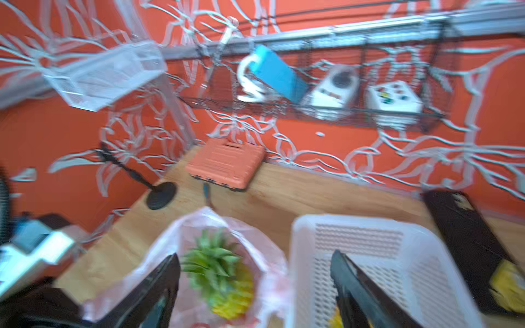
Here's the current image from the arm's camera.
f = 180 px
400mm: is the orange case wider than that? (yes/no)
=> No.
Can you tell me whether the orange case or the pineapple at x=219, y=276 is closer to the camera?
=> Should be the pineapple.
